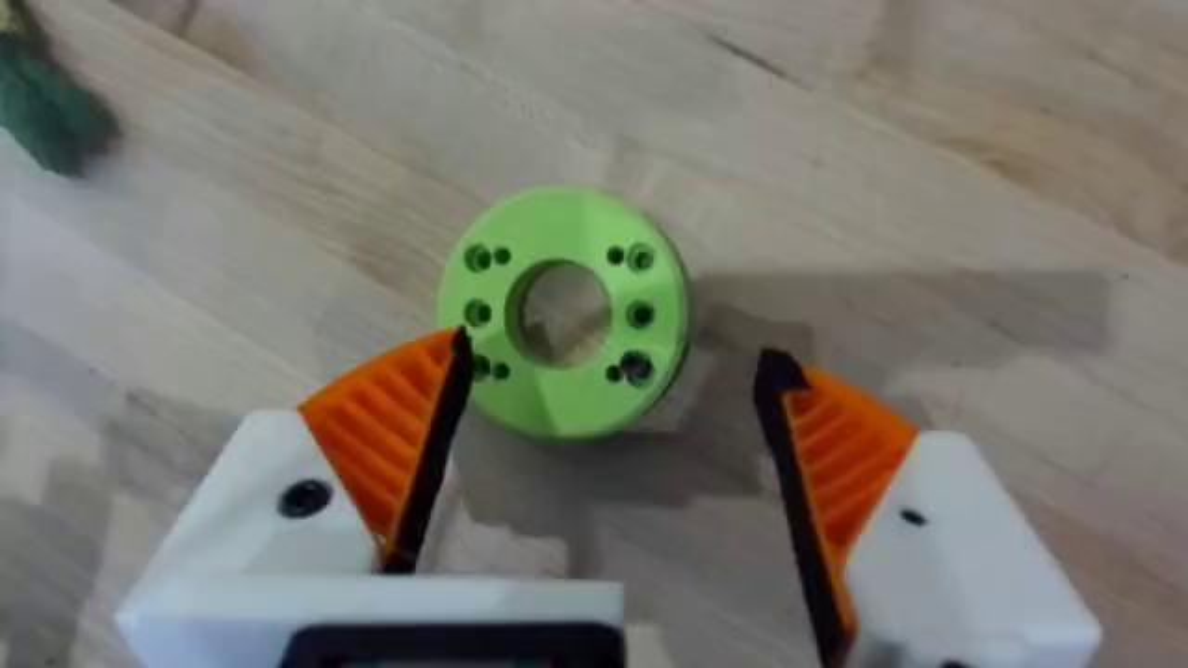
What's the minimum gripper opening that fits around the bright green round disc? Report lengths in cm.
Approximately 8.8 cm

